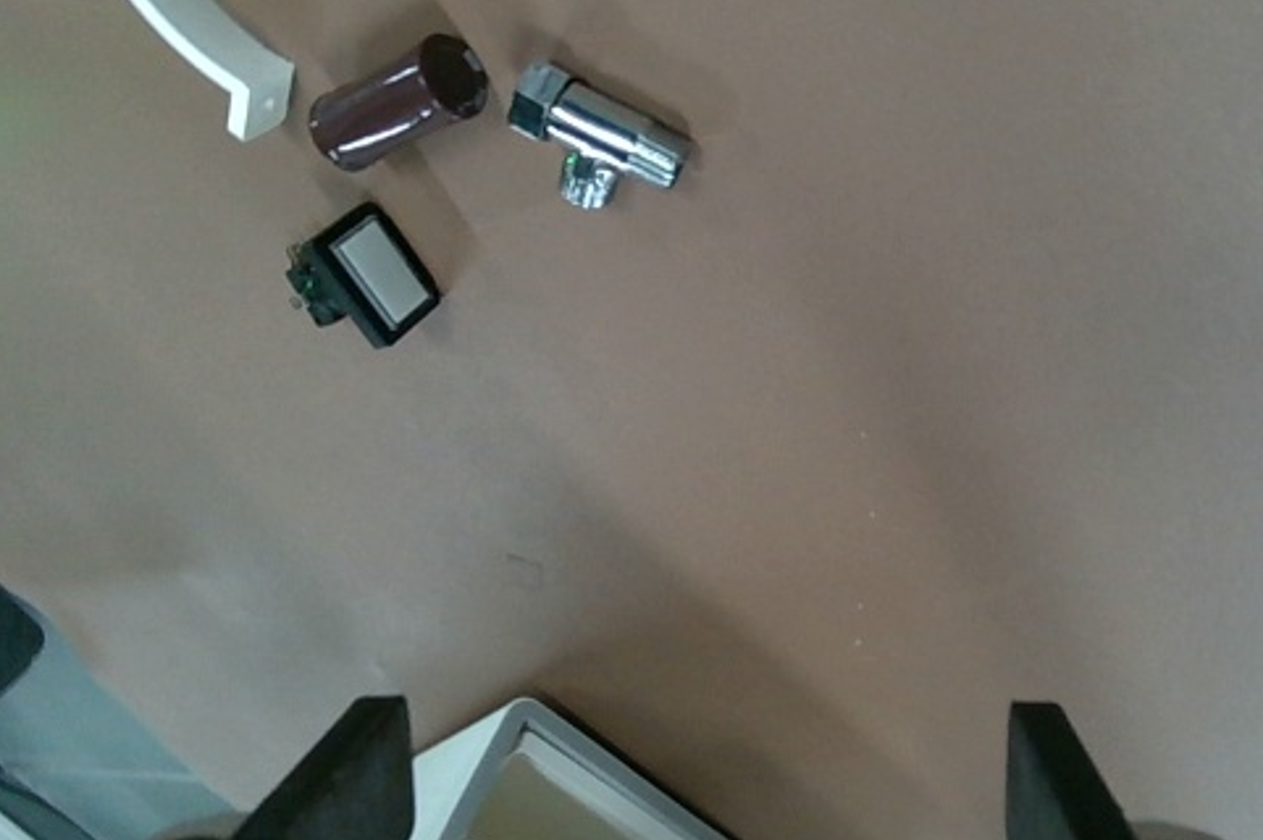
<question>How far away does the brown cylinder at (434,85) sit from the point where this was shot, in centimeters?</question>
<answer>33.1 centimeters.</answer>
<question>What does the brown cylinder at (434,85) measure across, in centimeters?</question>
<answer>2.4 centimeters.</answer>
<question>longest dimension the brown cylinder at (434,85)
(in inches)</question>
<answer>2.6 inches.</answer>
